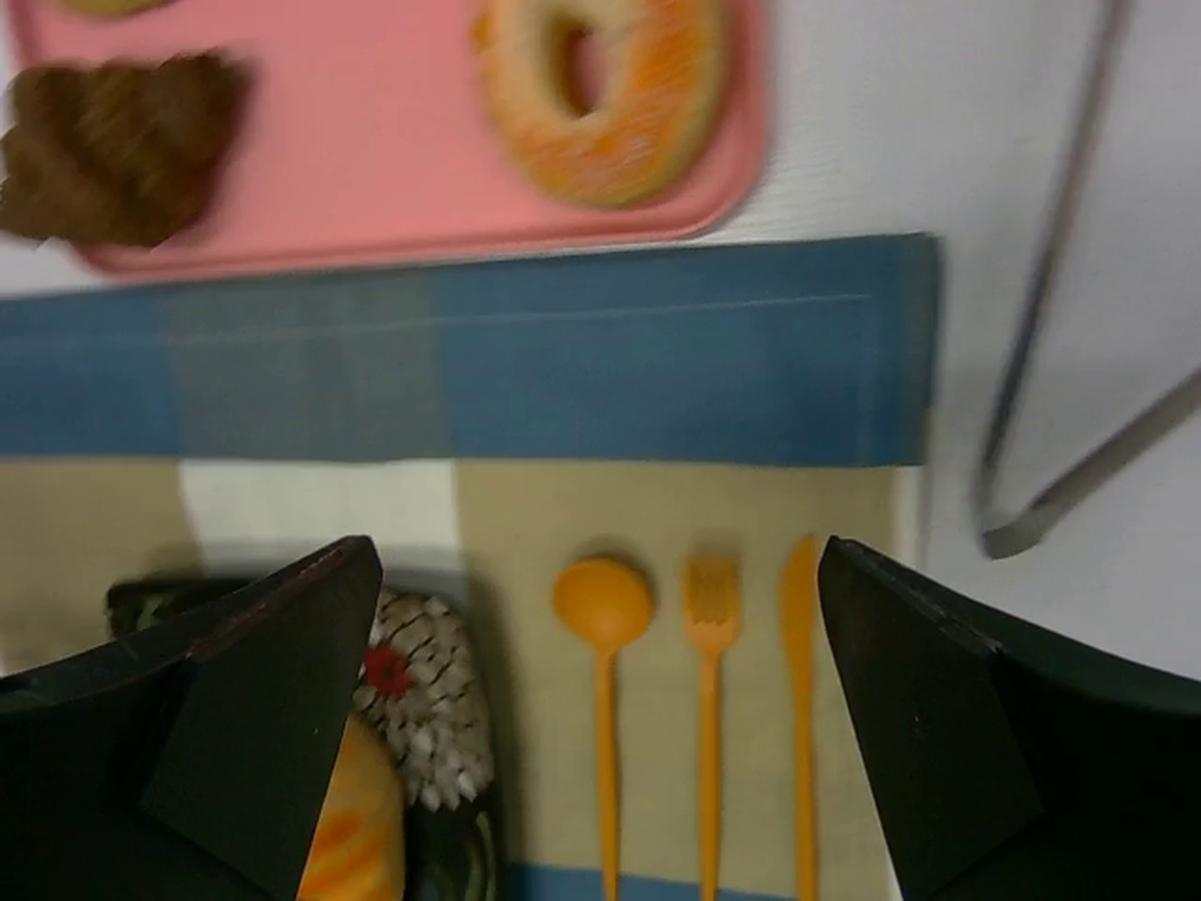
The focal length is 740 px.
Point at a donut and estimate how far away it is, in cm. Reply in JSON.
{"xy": [610, 154], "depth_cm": 23.4}
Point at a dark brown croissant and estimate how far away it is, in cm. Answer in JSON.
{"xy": [115, 145], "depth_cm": 27.1}
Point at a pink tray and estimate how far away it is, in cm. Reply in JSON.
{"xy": [364, 160], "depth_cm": 28.9}
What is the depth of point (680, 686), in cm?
30.9
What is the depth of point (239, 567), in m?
0.351
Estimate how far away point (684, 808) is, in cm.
32.2
